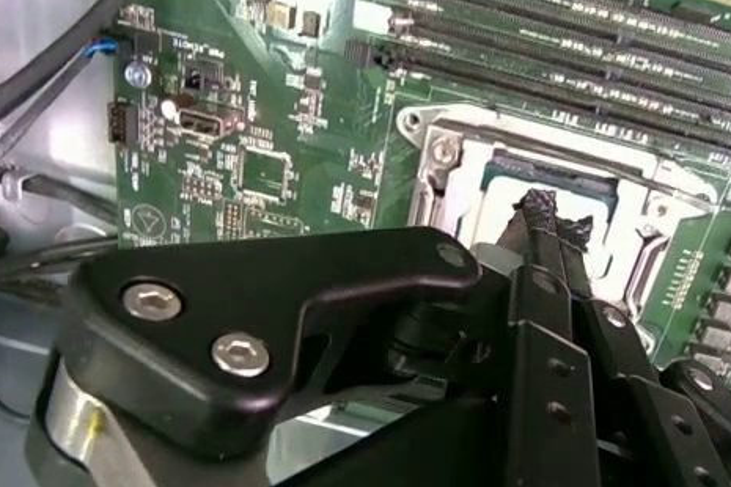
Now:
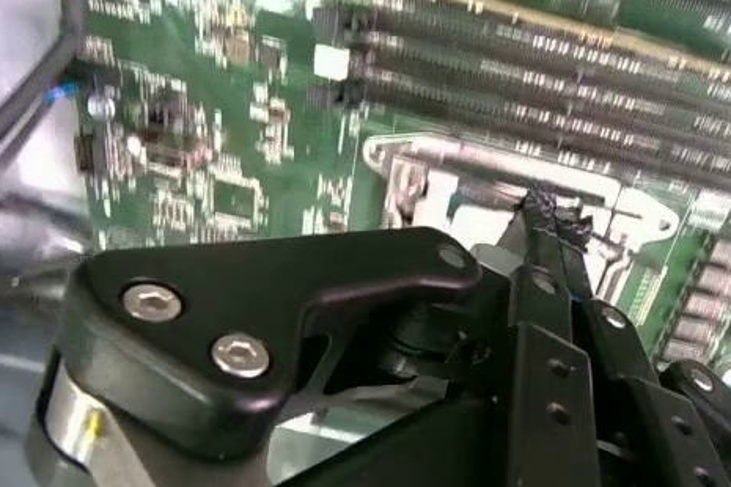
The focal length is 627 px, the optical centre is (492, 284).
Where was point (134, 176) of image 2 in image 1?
[165, 147]
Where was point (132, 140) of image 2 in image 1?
[167, 105]
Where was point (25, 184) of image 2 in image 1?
[54, 161]
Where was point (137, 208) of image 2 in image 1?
[166, 181]
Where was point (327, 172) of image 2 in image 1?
[360, 143]
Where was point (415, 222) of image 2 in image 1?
[448, 193]
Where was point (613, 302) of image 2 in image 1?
[650, 283]
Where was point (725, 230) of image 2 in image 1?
out of view
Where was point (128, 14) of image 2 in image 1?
out of view
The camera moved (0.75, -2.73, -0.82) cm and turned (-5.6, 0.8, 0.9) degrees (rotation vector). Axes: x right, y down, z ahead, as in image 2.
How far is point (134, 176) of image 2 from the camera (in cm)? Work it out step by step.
Same point in image 1: (165, 147)
Lens distortion: small
Corrected for the turn = (165, 147) rotated by (5.6, -0.8, -0.9) degrees = (142, 85)
Shift in y = 85 − 176 = -91 px
Pixels from centre = 85 − 284 = -199 px
Depth = (focal length × move down − pixels from centre × move ahead) / shift = (627 × (-2.73) − (-199) × (-0.82)) / (-91) = (-1711.71 − 163.18) / (-91) = -1874.89 / (-91) = 20.6 cm
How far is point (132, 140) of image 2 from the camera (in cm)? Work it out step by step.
Same point in image 1: (167, 105)
Lens distortion: small
Corrected for the turn = (167, 105) rotated by (5.6, -0.8, -0.9) degrees = (141, 40)
Shift in y = 40 − 140 = -100 px
Pixels from centre = 40 − 284 = -244 px
Depth = (focal length × move down − pixels from centre × move ahead) / shift = (627 × (-2.73) − (-244) × (-0.82)) / (-100) = (-1711.71 − 200.08) / (-100) = -1911.79 / (-100) = 19.1 cm
